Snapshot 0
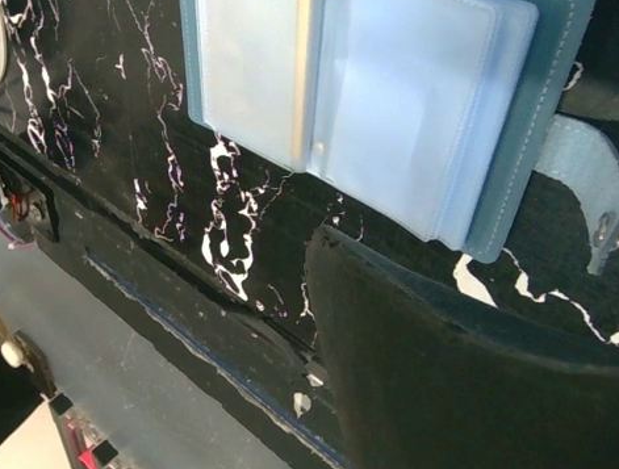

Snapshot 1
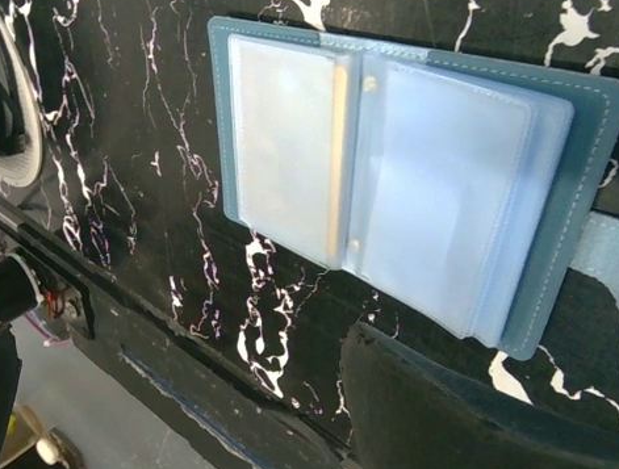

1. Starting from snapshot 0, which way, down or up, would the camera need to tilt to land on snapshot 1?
Up
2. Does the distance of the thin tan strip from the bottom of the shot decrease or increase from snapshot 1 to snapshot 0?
Increase
